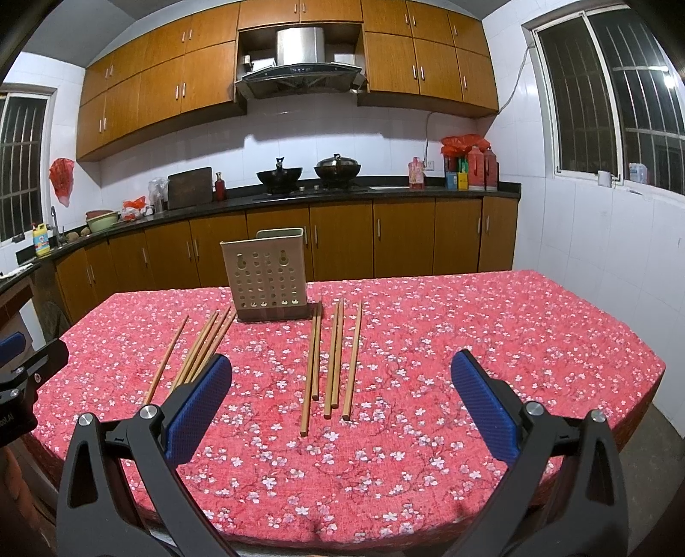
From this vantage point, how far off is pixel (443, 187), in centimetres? about 198.0 centimetres
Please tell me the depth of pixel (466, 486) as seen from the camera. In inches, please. about 6.0 inches
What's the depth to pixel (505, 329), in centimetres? about 36.7 centimetres
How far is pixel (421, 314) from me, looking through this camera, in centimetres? about 43.9 centimetres
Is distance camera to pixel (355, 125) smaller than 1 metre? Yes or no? no
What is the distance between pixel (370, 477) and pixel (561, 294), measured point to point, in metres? about 0.586 metres
